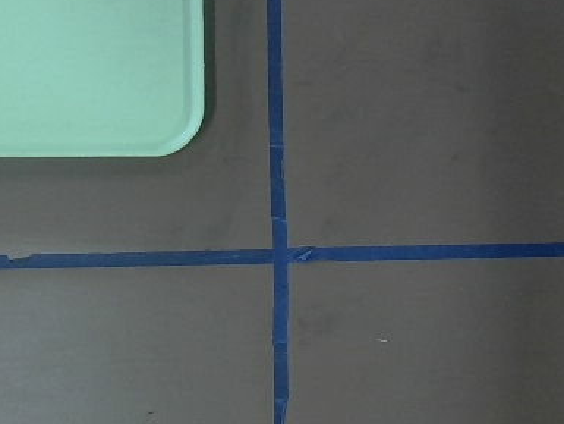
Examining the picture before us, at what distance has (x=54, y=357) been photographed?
473mm

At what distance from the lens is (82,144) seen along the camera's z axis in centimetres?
47.1

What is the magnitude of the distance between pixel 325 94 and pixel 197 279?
158 millimetres

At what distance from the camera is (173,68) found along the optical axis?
475 mm

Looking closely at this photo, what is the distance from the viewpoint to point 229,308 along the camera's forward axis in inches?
18.92

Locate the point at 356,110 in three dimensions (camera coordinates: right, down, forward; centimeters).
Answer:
(5.2, -7.0, 48.5)

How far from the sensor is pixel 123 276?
476 mm

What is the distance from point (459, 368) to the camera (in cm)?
49.1

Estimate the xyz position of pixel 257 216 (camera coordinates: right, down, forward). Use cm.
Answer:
(-1.8, 0.3, 48.1)

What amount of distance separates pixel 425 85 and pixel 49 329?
1.038ft

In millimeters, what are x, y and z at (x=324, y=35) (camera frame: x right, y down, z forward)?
(29, -121, 484)

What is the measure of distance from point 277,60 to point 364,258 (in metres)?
0.151

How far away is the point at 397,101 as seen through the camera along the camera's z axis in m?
0.487

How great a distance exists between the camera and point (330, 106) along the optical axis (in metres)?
0.484

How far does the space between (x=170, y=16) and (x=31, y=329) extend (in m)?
0.239

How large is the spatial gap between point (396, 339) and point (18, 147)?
29.9 cm

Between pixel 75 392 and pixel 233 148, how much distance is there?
0.207 m

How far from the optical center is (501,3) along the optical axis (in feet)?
1.611
